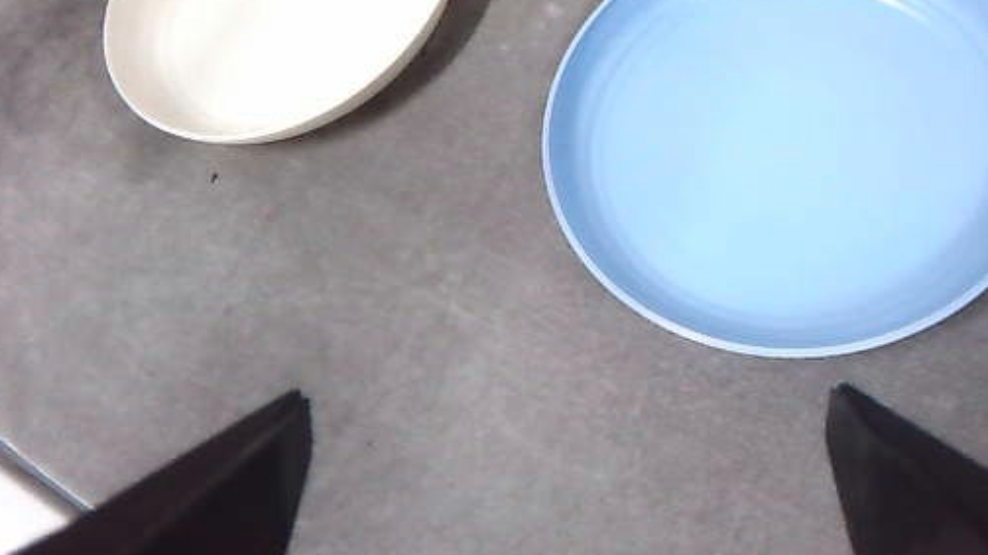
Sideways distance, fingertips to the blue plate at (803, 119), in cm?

right 9.9cm

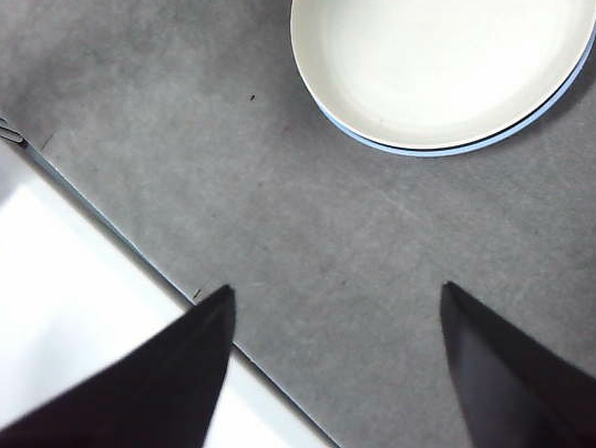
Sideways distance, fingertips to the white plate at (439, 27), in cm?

right 7.4cm

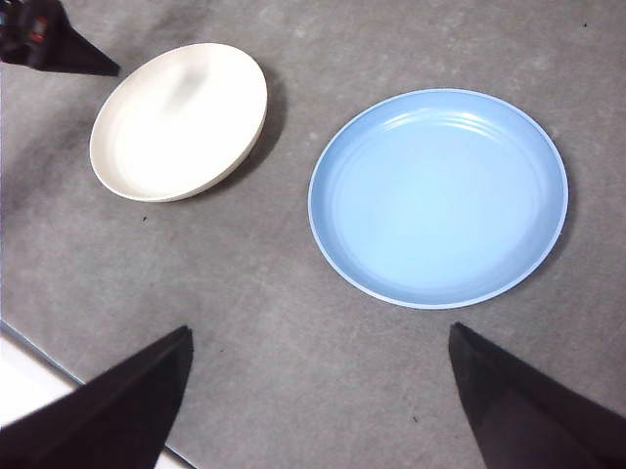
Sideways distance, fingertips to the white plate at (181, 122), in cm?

left 15.0cm

